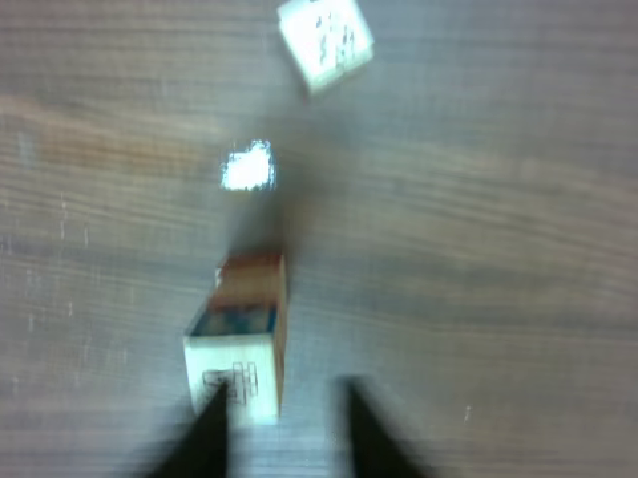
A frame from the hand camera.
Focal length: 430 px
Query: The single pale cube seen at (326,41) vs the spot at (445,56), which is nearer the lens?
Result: the single pale cube seen at (326,41)
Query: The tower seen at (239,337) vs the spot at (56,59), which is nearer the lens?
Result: the tower seen at (239,337)
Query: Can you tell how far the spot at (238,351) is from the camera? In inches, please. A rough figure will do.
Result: ~5 in
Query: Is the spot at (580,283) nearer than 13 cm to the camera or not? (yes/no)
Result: no
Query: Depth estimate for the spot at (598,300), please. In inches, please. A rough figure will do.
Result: ~9 in
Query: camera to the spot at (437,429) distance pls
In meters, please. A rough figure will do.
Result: ~0.25 m
